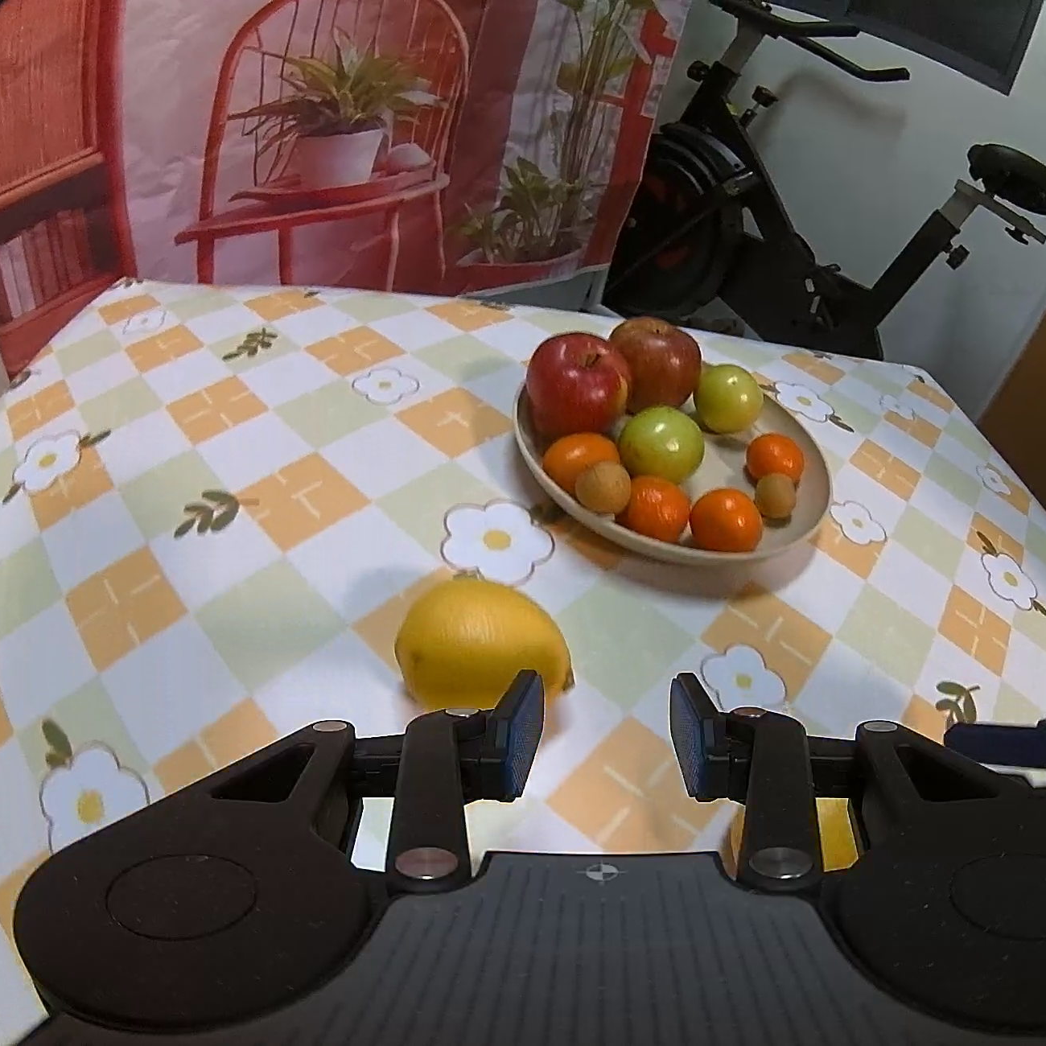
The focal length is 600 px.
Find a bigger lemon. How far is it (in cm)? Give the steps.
Position in the image: (470, 633)
Edge pixels: (396, 655), (558, 628)
Apparent span = √((558 − 396)² + (655 − 628)²) = 164 px
Real span ≈ 5.9 cm
Depth = focal length × real span ÷ apparent span = 600 × 5.9 ÷ 164 = 21.6 cm
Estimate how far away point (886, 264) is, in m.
1.24
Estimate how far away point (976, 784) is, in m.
0.07
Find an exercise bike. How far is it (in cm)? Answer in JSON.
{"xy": [685, 249], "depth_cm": 128.1}
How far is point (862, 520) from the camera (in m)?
0.38
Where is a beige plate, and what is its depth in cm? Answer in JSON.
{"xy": [725, 451], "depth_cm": 38.5}
